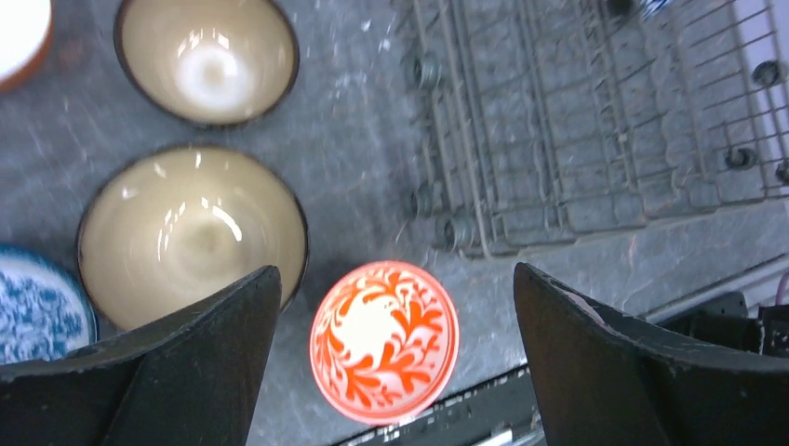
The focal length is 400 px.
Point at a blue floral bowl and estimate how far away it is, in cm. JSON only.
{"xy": [47, 316], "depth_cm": 25.6}
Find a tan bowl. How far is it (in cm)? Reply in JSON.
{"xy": [193, 220], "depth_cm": 28.9}
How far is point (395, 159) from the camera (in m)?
0.370
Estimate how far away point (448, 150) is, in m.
0.391
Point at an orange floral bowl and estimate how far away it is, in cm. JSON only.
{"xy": [384, 336], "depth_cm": 33.3}
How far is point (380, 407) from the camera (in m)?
0.293
